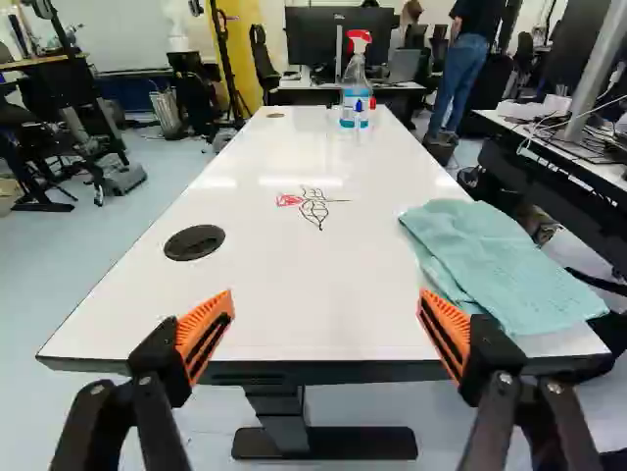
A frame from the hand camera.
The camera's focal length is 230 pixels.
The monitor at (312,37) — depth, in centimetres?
Looks like 149.9 centimetres.
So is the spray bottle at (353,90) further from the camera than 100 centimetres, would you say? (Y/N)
N
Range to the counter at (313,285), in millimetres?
The counter at (313,285) sits about 302 millimetres away.
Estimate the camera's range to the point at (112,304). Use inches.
Its depth is about 10.9 inches.
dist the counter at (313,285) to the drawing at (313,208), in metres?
0.187 metres or so.
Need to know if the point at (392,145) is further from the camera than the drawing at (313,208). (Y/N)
Y
